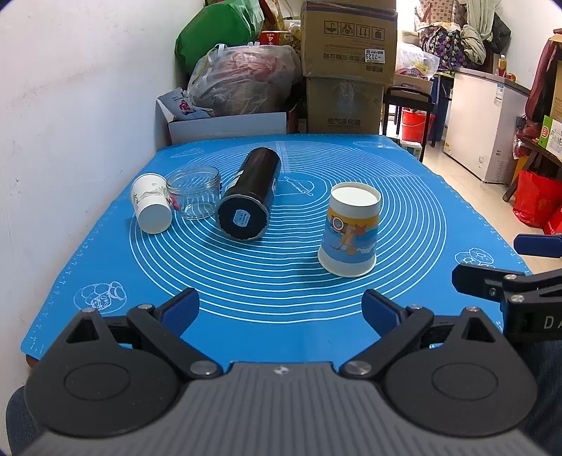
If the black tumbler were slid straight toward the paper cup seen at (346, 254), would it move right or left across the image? right
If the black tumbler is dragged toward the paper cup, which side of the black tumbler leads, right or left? right
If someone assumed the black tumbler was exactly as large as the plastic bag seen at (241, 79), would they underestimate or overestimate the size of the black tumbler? overestimate
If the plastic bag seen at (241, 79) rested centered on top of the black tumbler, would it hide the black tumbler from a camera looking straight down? yes
